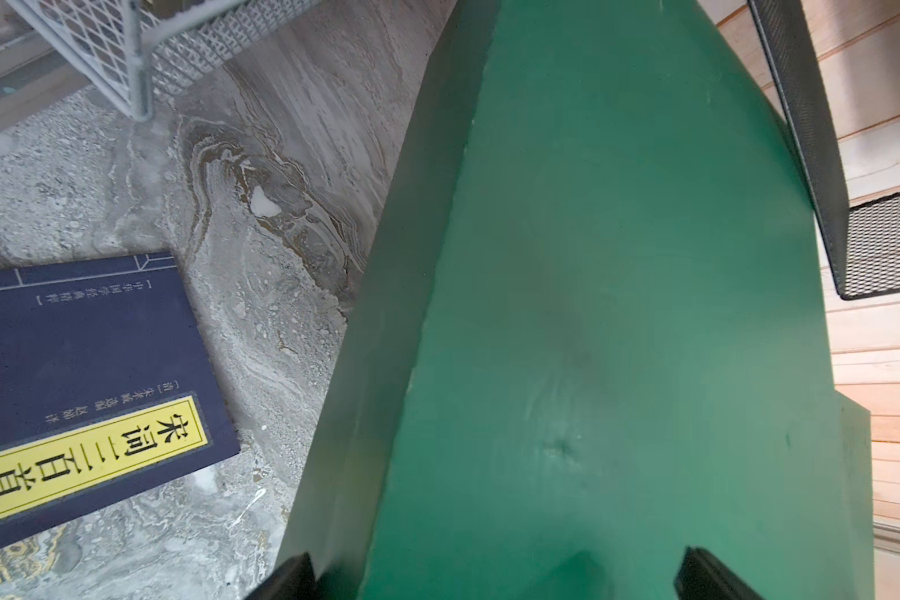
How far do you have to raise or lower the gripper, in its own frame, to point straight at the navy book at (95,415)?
1.6 in down
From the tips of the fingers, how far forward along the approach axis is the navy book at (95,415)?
4.6 in
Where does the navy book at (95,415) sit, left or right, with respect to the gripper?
left
